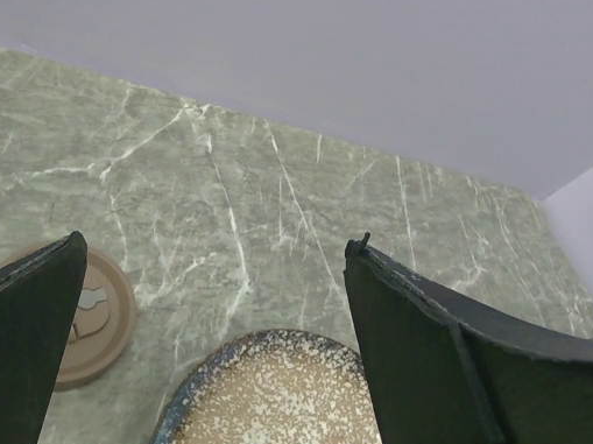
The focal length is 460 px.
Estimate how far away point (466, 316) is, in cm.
8.3
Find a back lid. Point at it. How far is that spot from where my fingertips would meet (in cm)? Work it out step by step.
Where the fingertips would meet: pixel (213, 248), depth ≈ 14.9 cm
Back lid: pixel (99, 314), depth ≈ 36.0 cm
Forward = object depth - fingertip depth = 36.0 - 14.9 = 21.1 cm
Right of the fingertips ≈ -9.8 cm
Down from the fingertips ≈ 7.7 cm
Distance = sqrt(forward^2 + right^2 + down^2) = sqrt(21.1^2 + (-9.8)^2 + 7.7^2) = 24.5 cm
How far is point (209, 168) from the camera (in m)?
0.532
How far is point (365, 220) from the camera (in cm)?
59.9
